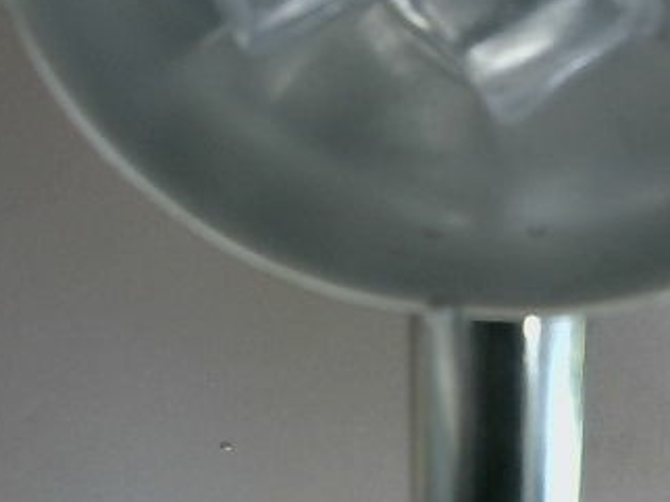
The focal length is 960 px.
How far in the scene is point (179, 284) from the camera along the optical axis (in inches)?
13.23

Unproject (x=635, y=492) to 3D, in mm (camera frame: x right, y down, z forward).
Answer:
(130, 105, 414)

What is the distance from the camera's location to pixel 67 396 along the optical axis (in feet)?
1.206

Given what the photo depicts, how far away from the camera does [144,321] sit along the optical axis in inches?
13.63

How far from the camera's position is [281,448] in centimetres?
38.9

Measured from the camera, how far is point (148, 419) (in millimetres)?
377

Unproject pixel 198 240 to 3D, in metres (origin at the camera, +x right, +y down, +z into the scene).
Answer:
(-0.045, -0.004, 0.324)

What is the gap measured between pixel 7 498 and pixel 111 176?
0.167m

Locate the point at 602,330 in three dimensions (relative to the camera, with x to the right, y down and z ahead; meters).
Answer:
(0.100, 0.030, 0.355)

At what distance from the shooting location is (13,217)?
318 mm

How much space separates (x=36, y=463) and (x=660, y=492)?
10.26 inches

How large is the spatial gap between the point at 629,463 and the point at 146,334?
0.679ft

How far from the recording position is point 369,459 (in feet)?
1.294

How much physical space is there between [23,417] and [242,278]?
108 millimetres

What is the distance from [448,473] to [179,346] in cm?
24.6

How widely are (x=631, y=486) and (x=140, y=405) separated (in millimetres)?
210

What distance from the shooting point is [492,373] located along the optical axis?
123 mm

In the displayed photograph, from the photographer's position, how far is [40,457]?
0.388 m
